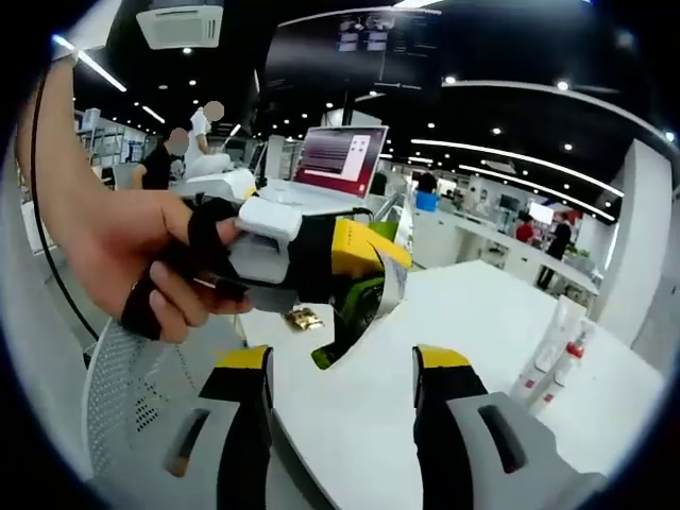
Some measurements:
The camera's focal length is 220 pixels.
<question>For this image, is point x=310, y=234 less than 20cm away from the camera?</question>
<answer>yes</answer>
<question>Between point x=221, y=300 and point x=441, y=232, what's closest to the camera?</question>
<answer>point x=221, y=300</answer>
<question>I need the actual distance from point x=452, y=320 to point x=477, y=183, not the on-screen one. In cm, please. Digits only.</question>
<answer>584.4</answer>
